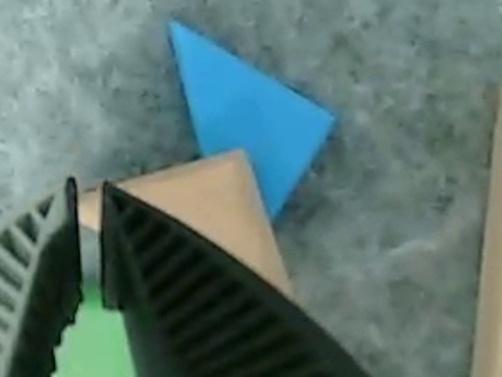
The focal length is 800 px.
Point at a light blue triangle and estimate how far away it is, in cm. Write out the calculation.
Location: (251, 116)
Endpoints: (202, 153), (255, 69)
Size in the image = √((255 - 202)² + (153 - 69)²) = 99 px
Real size ≈ 1.8 cm
Distance from the camera = focal length × real size / size in the image = 800 × 1.8 / 99 = 14.5 cm
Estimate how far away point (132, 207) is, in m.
0.118
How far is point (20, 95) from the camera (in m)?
0.147
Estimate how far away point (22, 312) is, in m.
0.096
